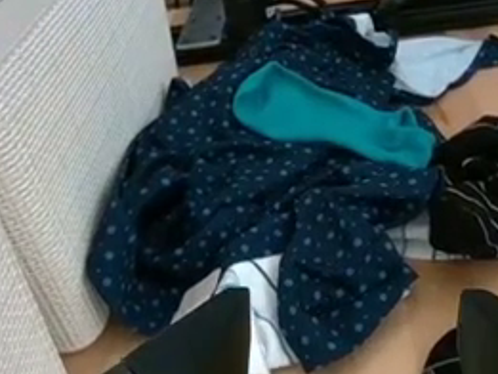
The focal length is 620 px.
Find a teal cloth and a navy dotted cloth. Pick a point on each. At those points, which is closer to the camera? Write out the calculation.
Teal cloth: at (298, 113), depth ≈ 57.3 cm
Navy dotted cloth: at (229, 197), depth ≈ 51.1 cm
Compare the depths: 51.1 < 57.3
Answer: navy dotted cloth
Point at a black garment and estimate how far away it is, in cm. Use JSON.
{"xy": [479, 210], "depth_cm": 42.5}
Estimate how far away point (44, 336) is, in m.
0.340
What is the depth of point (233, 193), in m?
0.515
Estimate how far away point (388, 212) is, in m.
0.455
